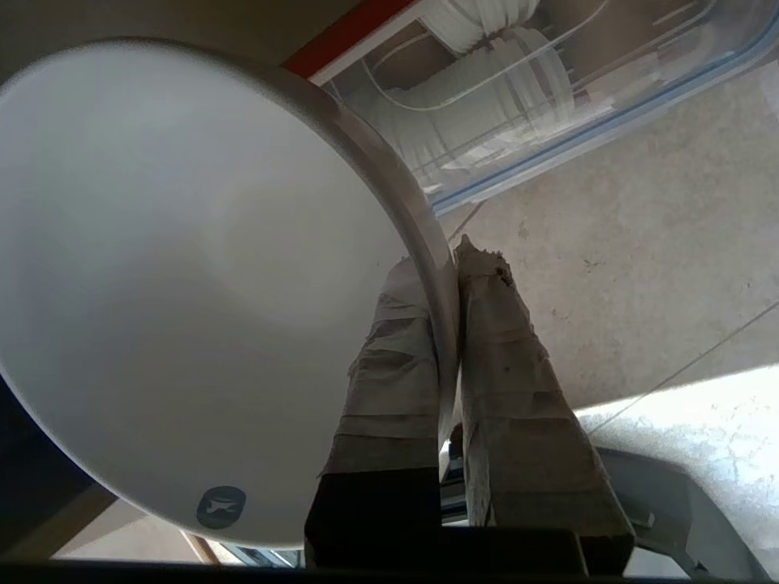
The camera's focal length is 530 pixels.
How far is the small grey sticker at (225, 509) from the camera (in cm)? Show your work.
Real size: about 1.2 cm
Edge pixels: (202, 498), (239, 516)
Size in the image = sqrt((239 - 202)^2 + (516 - 498)^2) = 41 px
Distance from the camera = focal length * real size / size in the image = 530 * 1.2 / 41 = 15.5 cm
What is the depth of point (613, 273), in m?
0.663
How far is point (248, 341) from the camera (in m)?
0.160
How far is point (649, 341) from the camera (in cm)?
67.2
